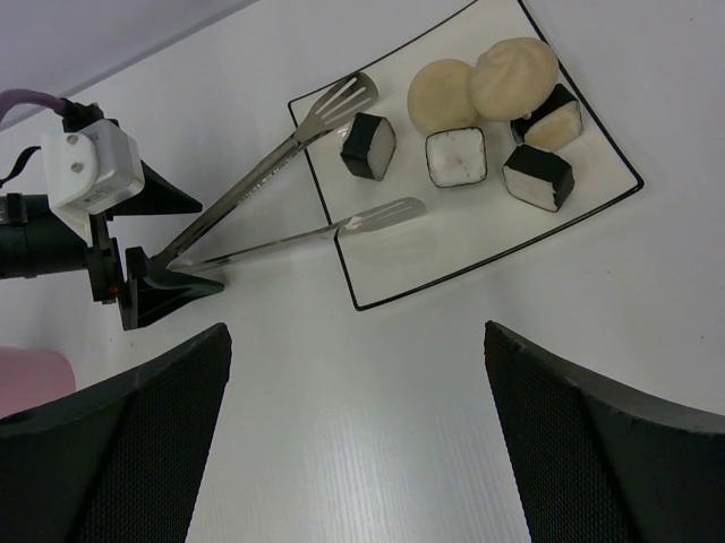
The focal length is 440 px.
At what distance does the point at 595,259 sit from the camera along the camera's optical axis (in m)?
0.31

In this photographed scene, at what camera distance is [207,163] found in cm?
45.6

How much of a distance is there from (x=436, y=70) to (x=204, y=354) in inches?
11.68

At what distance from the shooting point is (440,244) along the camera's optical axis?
1.137 ft

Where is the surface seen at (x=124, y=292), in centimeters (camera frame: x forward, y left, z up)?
(31.8, 17.1, -1.4)

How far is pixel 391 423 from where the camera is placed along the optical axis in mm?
325

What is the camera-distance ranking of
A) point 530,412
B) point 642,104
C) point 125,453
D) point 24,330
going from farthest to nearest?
1. point 24,330
2. point 642,104
3. point 530,412
4. point 125,453

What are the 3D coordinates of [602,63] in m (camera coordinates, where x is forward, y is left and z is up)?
(0.344, -0.190, 0.164)

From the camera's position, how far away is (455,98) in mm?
332

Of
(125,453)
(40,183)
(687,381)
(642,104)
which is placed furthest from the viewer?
(40,183)

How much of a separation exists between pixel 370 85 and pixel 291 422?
296 millimetres

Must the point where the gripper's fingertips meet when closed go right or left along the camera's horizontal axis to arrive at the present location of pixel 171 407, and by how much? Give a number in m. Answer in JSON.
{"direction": "left", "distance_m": 0.042}

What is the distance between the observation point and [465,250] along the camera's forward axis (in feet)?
1.11

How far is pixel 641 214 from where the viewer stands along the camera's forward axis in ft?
1.00

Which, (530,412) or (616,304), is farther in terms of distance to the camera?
(616,304)

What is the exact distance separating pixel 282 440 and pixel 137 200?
0.781 feet

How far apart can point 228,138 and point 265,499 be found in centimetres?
34.1

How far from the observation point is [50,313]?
477 millimetres

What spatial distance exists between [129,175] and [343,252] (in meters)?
0.17

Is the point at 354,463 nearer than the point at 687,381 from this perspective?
No

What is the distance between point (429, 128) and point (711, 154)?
19.5 centimetres

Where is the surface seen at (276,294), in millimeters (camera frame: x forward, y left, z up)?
(387, 73, -19)

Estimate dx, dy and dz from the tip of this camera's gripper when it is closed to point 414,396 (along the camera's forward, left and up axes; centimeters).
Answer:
(17.6, -4.1, -7.0)

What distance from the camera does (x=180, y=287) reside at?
1.143 feet

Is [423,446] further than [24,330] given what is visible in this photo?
No

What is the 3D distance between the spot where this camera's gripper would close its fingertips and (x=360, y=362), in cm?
20.2

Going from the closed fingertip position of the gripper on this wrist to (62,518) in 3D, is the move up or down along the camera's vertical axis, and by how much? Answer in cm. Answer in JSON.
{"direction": "down", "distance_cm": 1.7}
